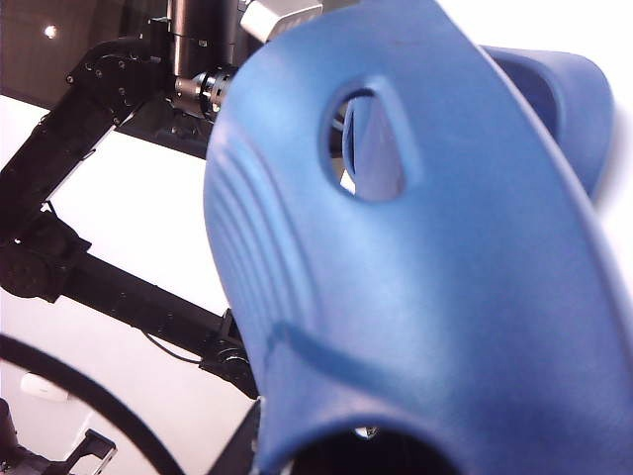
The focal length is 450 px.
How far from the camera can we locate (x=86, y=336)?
124.8 cm

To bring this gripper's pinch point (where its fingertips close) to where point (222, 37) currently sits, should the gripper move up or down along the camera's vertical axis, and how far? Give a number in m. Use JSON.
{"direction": "up", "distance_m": 0.208}

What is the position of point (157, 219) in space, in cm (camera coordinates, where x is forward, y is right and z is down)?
(109.7, -40.0, -4.1)

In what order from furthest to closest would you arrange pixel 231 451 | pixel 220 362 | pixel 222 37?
1. pixel 220 362
2. pixel 222 37
3. pixel 231 451

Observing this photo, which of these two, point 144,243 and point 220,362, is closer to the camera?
point 220,362

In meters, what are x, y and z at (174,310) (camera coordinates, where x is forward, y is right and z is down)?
(0.532, -0.174, 0.087)

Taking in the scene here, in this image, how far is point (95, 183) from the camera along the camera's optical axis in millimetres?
1078

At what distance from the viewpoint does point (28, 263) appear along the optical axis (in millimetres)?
445

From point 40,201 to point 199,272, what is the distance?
2.334ft

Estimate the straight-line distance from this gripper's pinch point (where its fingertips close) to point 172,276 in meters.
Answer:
1.094

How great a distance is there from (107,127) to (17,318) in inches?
42.20

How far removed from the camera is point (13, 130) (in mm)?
1201

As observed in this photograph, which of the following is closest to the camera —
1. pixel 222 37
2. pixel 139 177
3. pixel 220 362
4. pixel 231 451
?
pixel 231 451

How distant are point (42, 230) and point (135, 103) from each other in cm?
16.6

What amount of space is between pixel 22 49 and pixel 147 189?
3039mm

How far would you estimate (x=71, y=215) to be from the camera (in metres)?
1.087

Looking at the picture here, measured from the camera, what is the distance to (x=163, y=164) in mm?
1080

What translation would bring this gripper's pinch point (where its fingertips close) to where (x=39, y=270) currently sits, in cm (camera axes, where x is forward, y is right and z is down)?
(35.4, -27.2, -0.3)

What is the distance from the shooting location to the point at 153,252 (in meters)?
1.110

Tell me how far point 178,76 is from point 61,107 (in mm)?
110

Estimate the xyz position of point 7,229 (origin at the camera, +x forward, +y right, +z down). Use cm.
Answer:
(43.0, -30.0, -0.7)

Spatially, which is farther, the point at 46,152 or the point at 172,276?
the point at 172,276

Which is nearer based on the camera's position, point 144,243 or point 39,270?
point 39,270

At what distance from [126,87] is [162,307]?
246 millimetres

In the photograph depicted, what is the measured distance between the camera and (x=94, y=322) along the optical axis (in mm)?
1241

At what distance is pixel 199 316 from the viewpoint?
55.4 cm
